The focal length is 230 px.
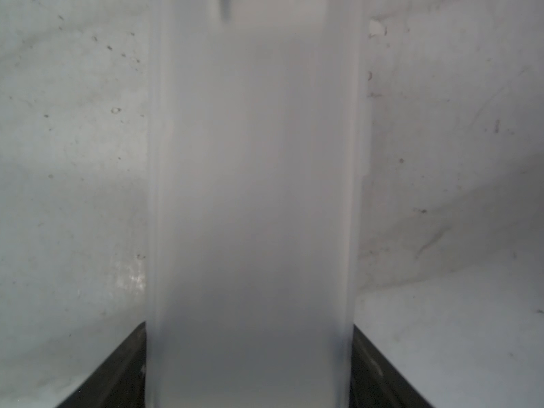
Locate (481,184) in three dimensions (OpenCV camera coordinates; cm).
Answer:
(9.3, -0.8, 11.2)

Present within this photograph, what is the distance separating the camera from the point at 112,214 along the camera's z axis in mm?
90

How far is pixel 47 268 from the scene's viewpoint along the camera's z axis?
8.7cm

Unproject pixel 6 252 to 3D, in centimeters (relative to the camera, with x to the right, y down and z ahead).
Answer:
(-11.1, 1.9, 8.4)

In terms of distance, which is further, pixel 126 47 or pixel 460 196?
pixel 460 196

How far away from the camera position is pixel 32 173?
84 mm

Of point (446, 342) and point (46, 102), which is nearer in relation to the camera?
point (46, 102)

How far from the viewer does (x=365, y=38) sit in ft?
0.335

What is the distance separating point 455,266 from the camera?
0.370 feet

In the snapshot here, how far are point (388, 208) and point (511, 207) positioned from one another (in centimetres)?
5.7

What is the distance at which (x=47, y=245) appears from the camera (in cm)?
8.6

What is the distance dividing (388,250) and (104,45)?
145 millimetres

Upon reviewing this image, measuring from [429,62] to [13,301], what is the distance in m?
0.202

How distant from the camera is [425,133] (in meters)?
0.108

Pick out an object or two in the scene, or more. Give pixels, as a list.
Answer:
- clear pencil case (255,176)

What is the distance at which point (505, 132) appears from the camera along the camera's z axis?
0.113 m

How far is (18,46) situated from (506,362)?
249mm
